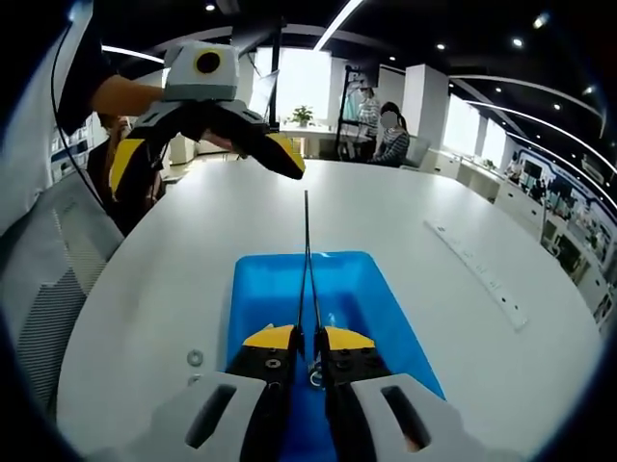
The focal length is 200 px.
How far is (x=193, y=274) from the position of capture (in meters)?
0.21

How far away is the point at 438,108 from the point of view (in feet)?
9.49

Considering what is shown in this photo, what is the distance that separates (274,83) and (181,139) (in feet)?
11.42

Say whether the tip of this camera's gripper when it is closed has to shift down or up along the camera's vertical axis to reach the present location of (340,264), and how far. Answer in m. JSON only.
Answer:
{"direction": "up", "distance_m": 0.035}

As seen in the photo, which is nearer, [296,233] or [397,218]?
[296,233]

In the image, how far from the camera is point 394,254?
28.0 cm

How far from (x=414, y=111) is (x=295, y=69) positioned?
246.6 centimetres

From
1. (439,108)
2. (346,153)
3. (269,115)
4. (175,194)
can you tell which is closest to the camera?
(175,194)

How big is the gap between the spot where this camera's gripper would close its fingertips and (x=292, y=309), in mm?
67

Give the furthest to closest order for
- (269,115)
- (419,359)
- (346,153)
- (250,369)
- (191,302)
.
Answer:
(346,153) → (269,115) → (191,302) → (419,359) → (250,369)

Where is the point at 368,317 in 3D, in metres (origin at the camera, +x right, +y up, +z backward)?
(0.054, -0.075, -0.172)

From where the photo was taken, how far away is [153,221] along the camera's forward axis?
29.8cm

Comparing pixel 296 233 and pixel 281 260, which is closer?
pixel 281 260

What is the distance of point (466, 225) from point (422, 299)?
0.33 metres

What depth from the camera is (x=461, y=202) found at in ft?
1.77

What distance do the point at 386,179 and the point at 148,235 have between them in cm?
64.8

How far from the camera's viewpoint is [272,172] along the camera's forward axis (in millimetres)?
555

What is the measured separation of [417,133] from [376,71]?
2.53 metres

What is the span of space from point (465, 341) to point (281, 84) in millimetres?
4272

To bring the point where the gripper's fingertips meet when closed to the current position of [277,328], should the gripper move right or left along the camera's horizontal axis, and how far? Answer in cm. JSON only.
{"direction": "left", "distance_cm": 2.2}

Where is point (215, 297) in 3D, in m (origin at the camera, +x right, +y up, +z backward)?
(-0.099, -0.065, -0.190)

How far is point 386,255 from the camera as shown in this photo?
0.907 ft

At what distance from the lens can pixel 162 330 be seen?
0.468ft

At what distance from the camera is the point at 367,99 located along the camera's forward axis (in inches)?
63.00

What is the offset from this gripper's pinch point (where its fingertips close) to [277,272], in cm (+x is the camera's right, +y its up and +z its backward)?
(-3.4, 2.9, -5.4)

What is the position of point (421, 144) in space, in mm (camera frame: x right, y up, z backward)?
(1196, 980, -1791)

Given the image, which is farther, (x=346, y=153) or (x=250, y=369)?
(x=346, y=153)
